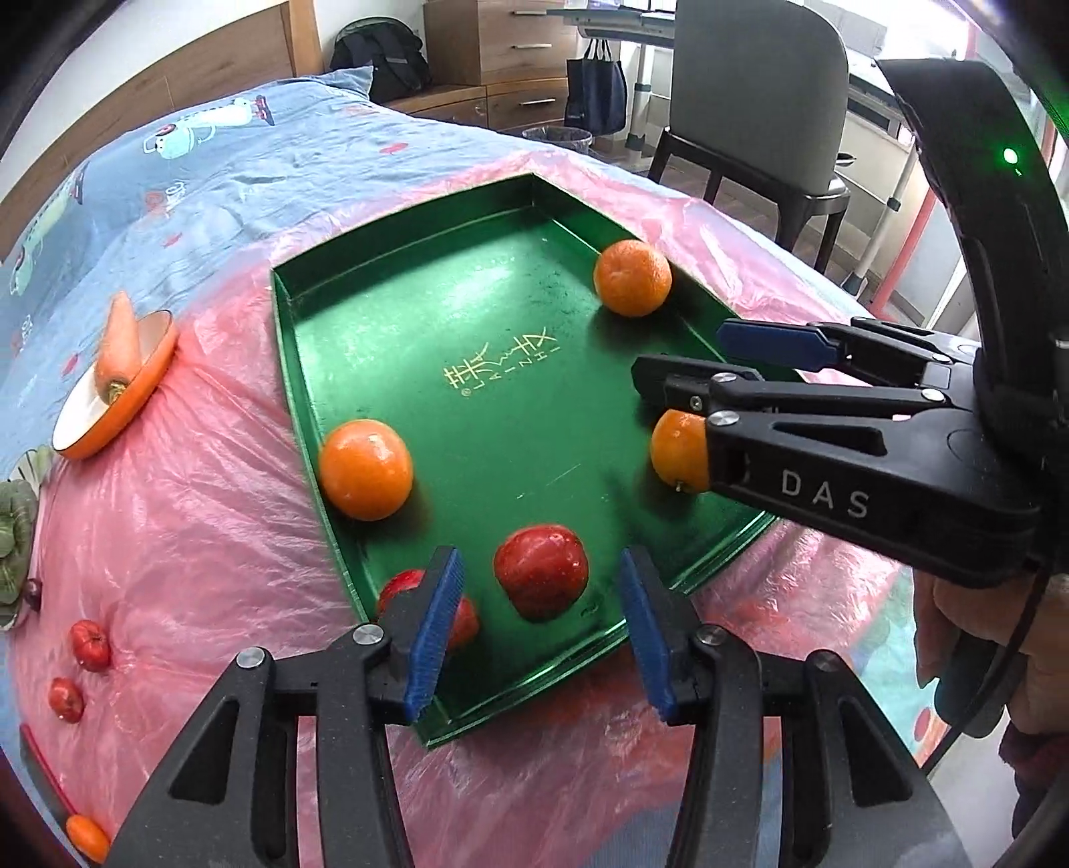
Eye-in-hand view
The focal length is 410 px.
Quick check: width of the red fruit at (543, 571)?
My estimate is 3.1cm.
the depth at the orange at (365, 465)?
14.7cm or so.
